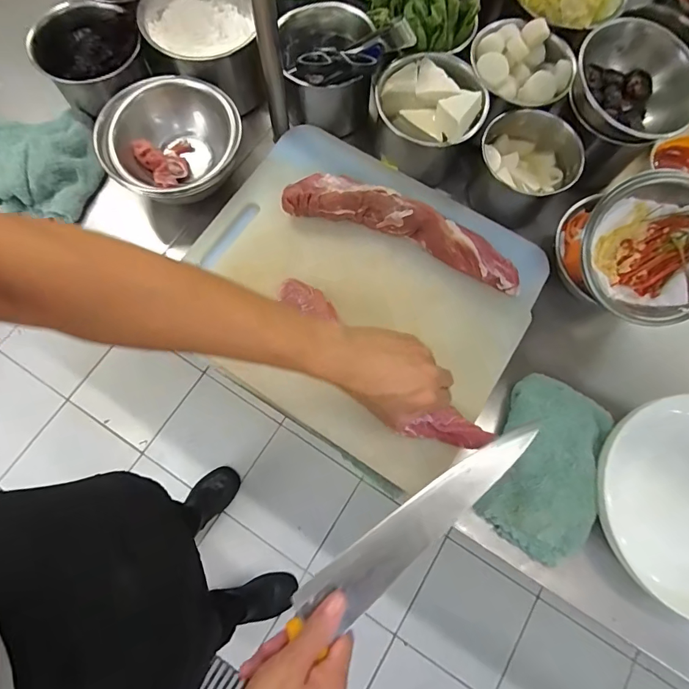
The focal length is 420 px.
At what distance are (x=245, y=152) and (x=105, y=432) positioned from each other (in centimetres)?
111.2

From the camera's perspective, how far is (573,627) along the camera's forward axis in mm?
1194

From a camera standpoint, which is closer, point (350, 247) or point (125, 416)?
point (350, 247)

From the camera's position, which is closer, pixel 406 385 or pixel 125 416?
pixel 406 385

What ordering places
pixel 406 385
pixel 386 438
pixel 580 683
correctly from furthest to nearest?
pixel 580 683
pixel 386 438
pixel 406 385

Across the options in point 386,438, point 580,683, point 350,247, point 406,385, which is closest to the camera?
point 406,385

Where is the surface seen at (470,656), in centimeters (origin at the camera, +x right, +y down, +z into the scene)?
(36.0, 89.1, 120.0)

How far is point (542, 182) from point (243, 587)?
125.4 centimetres

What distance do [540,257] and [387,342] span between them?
29.6cm

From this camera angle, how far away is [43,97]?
63.5cm

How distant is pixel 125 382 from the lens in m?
1.383

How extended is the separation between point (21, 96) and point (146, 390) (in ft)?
3.037

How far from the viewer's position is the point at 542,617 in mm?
1207

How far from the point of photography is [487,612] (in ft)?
3.983

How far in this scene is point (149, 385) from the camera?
1.383 metres

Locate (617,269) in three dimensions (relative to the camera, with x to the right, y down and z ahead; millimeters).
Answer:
(324, -89, 499)

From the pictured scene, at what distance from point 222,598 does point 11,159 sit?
1170 mm

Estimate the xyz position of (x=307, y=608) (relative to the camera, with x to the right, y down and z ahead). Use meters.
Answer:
(-0.033, 0.236, 0.376)

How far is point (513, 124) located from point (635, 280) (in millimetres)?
241

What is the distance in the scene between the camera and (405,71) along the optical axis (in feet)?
1.713

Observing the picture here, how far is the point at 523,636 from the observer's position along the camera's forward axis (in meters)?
1.203

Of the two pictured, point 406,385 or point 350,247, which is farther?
point 350,247

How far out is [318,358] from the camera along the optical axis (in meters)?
0.340
